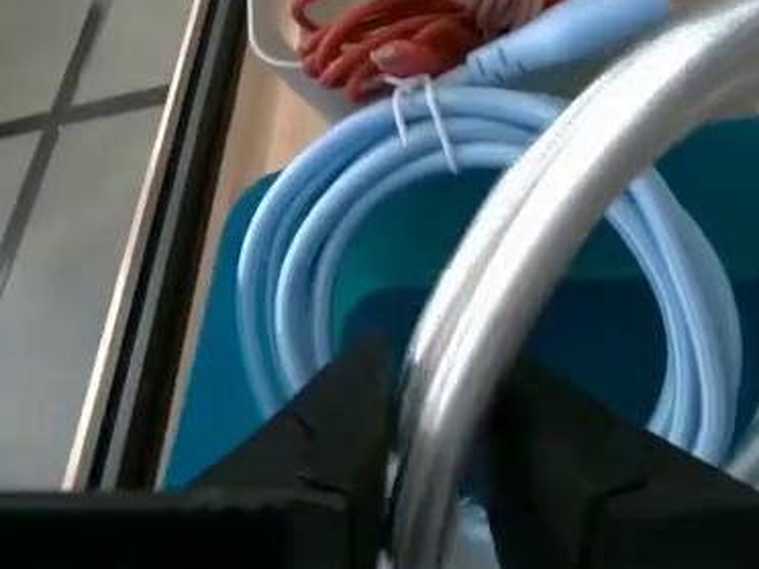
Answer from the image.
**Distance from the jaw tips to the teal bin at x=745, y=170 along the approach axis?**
approx. 7.3 centimeters

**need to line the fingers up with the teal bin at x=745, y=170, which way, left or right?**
right

